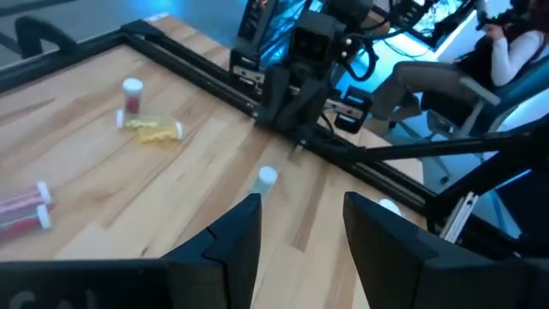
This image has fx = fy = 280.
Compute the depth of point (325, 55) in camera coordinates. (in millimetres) 330 mm
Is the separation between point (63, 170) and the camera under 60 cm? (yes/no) yes
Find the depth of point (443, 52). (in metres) 1.836 m
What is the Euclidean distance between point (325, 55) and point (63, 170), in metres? 0.364 m
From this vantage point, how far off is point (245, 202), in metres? 0.096 m
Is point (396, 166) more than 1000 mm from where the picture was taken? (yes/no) no
